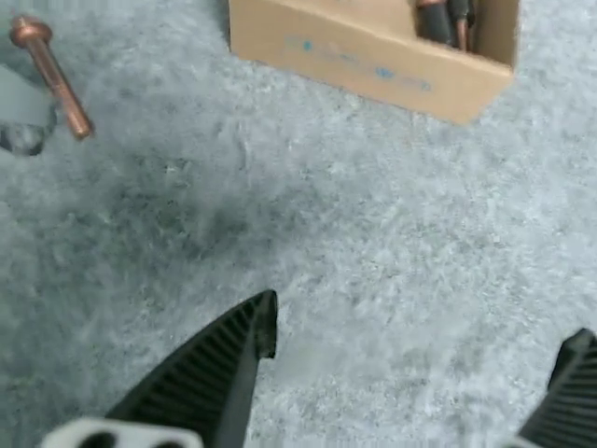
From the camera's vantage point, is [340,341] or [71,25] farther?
[71,25]

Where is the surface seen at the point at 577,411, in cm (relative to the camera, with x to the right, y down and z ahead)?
(5.2, 3.6, 8.1)

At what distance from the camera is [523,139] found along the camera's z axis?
0.268m

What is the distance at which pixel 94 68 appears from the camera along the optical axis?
0.771ft

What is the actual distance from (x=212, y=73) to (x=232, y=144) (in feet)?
0.154

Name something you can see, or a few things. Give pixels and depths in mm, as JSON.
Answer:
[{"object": "bolt", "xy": [51, 76], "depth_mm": 222}, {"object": "box", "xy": [364, 61], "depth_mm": 230}]

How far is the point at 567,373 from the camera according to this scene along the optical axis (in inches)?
3.61

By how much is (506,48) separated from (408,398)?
196 millimetres

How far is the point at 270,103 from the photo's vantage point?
247 mm

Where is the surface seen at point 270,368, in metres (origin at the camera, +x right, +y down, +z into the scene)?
(-0.019, 0.070, 0.204)

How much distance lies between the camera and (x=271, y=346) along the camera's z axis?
116 millimetres

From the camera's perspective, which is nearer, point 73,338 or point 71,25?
point 73,338

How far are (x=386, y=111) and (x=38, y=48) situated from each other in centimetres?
19.7

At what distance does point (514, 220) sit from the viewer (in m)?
0.249

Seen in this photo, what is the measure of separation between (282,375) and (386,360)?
53 millimetres

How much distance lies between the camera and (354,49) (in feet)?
0.736

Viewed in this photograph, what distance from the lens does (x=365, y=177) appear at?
242mm

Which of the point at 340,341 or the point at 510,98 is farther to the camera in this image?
the point at 510,98
